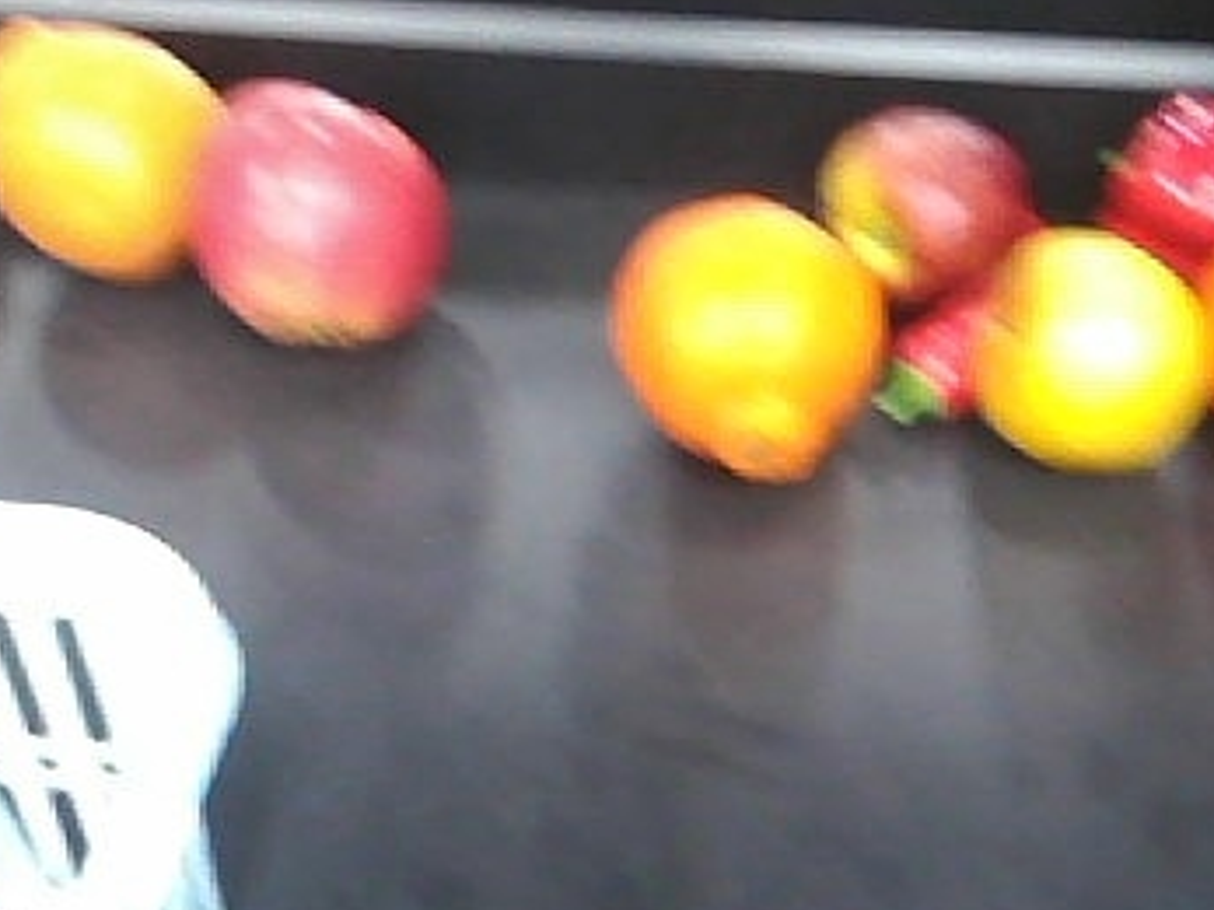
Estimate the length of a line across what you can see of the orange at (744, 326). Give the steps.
Physical size: about 9.1 cm
Edge pixels: (672, 435), (814, 222)
Apparent size = sqrt((814 - 672)^2 + (435 - 222)^2) = 256 px
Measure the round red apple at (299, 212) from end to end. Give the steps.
Physical size: about 9.3 cm
Edge pixels: (199, 198), (448, 234)
Apparent size = sqrt((448 - 199)^2 + (234 - 198)^2) = 252 px
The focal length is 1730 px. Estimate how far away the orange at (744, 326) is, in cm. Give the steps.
Depth = focal length * physical size / apparent size = 1730 * 9.1 / 256 = 61.5 cm
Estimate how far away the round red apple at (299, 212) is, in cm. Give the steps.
Depth = focal length * physical size / apparent size = 1730 * 9.3 / 252 = 63.8 cm
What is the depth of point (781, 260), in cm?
60.6
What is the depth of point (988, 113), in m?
0.74
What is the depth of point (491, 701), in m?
0.58
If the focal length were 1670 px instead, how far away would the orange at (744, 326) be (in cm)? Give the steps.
Depth = focal length * physical size / apparent size = 1670 * 9.1 / 256 = 59.4 cm
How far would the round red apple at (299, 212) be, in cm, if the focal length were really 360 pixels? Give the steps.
Depth = focal length * physical size / apparent size = 360 * 9.3 / 252 = 13.3 cm
